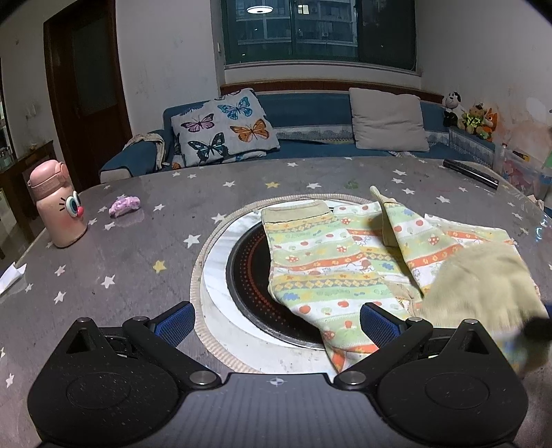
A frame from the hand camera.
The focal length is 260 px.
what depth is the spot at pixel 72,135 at about 169 cm
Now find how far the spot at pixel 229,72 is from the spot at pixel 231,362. about 249 cm
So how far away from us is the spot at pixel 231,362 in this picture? about 20 cm
